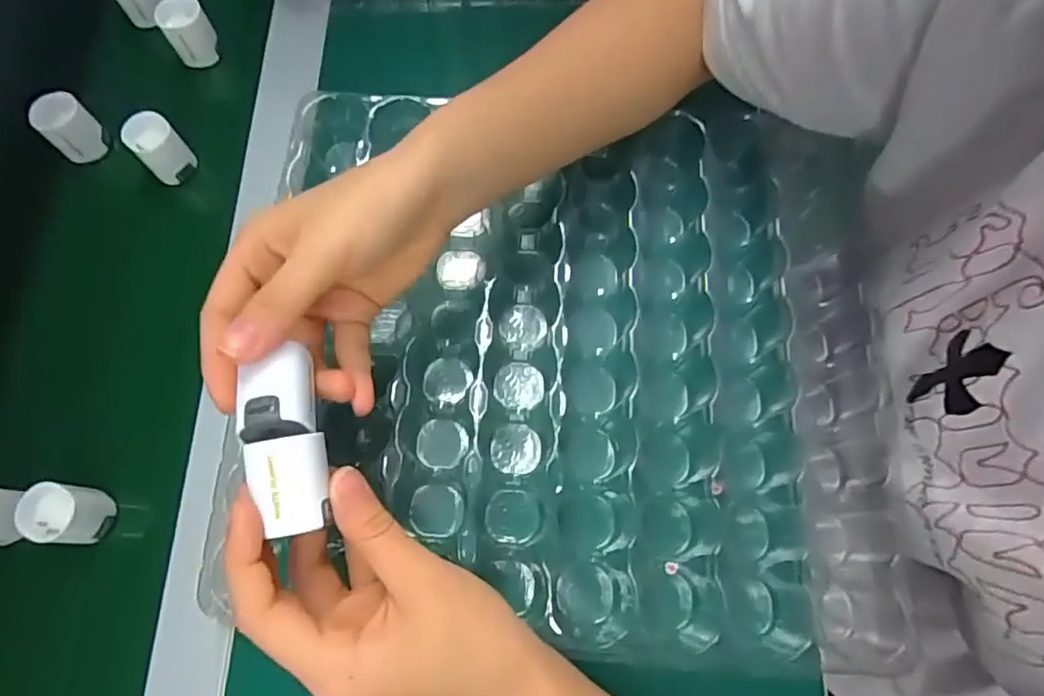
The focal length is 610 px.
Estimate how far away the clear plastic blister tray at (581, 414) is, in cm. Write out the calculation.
Edges: (321, 414), (884, 414)
Physical size ≈ 31.1 cm
Size in pixels = 884 − 321 = 563 px
Depth = focal length × physical size / size in pixels = 610 × 31.1 / 563 = 33.7 cm
